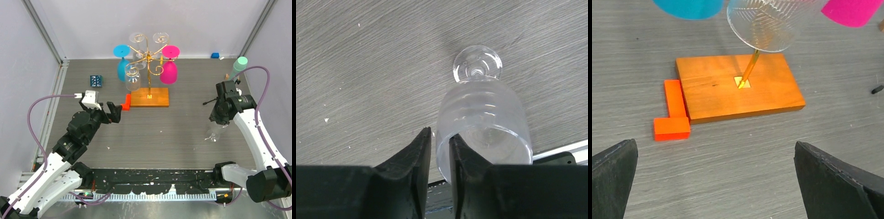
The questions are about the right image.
Q1. My fingers vs the red-orange L-shaped block at 671,117: how far apart, left to right?
A1. left 6.8 cm

Q2. Camera distance of the red-orange L-shaped block at 671,117?
A2. 39.5 cm

